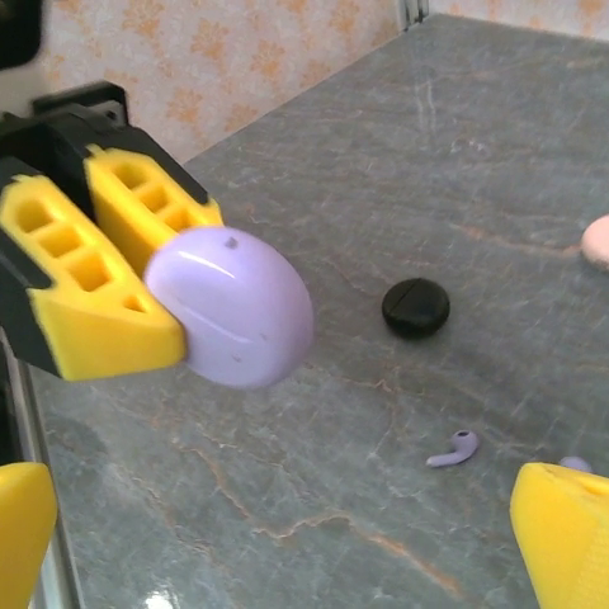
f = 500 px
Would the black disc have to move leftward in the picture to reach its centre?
yes
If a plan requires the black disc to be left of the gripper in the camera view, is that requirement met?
no
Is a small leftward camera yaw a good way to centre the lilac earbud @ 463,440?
no
